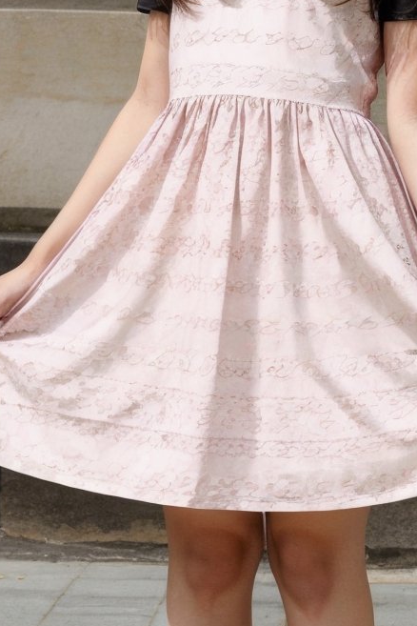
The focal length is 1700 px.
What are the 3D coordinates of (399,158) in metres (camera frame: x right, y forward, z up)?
(0.30, 2.66, 0.24)

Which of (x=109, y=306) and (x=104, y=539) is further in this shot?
(x=104, y=539)

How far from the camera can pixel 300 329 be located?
2.56 meters

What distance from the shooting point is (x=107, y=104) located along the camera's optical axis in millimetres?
5368

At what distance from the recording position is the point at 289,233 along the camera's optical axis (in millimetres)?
2565

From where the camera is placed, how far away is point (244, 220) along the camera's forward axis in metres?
2.57

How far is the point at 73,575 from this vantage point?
501cm

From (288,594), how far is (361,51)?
0.86 metres

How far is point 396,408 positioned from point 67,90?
3046 mm

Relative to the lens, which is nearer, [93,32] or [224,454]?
[224,454]

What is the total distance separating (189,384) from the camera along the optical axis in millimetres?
2568

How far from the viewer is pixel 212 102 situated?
2.64 meters

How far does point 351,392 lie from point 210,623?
448 mm

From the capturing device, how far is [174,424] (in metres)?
2.57

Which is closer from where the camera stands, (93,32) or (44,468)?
(44,468)

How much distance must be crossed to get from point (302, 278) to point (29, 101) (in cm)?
297

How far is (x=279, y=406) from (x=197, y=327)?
171 millimetres

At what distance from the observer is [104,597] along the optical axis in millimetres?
4748

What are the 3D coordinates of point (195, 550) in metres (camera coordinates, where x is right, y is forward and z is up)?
(-0.02, 2.68, -0.37)

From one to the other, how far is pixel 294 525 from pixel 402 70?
0.73 m

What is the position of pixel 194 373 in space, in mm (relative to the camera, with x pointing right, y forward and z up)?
(-21, 2567, -92)
